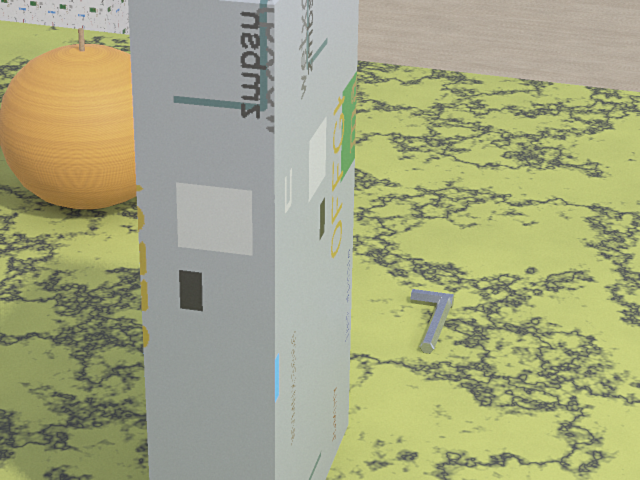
[request] Estimate the camera's range to the spot at pixel (209,200).
[reply] 388 millimeters
[request] which is deeper the spot at pixel (56,41) or the hex key at (437,316)
[reply] the spot at pixel (56,41)
[request] The spot at pixel (77,83) — depth?
[reply] 649 millimeters
[request] What's the range from the camera to the spot at pixel (71,298)?
[reply] 611 millimeters
[request] Of the spot at pixel (249,251) and the spot at pixel (423,176), which lies nearer to the camera?
[reply] the spot at pixel (249,251)
